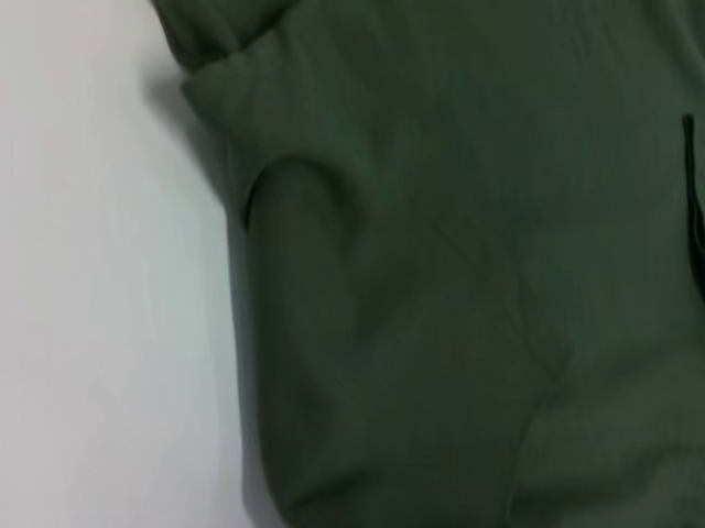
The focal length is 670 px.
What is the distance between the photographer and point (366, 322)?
8.83 inches

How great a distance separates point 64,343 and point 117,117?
0.065 metres

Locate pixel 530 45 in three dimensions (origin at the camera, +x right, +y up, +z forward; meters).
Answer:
(0.095, 0.114, 0.346)

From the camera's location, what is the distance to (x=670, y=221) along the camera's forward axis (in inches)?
16.48

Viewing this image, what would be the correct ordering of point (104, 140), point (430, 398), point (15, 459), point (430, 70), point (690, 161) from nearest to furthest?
point (15, 459)
point (104, 140)
point (430, 398)
point (430, 70)
point (690, 161)

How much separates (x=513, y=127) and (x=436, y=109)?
5.7 centimetres

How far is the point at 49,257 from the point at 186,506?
0.244 ft

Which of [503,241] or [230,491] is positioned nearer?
[230,491]

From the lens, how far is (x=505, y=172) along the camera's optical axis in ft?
1.016

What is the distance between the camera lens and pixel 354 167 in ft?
0.712

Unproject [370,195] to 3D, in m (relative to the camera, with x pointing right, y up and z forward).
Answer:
(0.009, 0.025, 0.225)

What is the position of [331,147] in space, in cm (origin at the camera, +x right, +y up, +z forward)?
(-0.4, 3.8, 21.0)

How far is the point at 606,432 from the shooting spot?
32.4 centimetres

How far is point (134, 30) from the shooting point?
197mm

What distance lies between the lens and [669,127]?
442mm

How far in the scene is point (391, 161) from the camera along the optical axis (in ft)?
0.834

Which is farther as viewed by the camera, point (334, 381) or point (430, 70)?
point (430, 70)

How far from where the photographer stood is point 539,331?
30.0 centimetres

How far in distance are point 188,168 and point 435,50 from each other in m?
0.141

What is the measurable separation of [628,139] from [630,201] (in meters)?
0.041

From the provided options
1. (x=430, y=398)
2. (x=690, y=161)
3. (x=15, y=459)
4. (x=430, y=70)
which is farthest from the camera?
(x=690, y=161)

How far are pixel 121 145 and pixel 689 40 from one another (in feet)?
1.445
